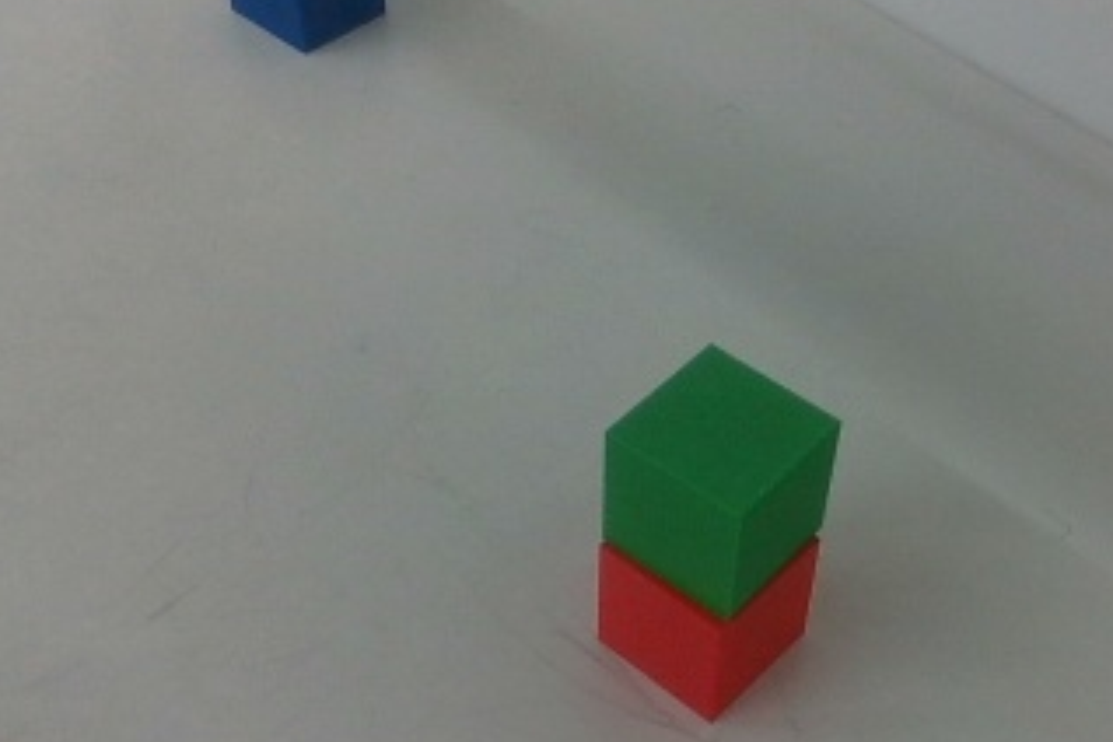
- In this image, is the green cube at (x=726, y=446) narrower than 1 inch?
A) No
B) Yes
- A
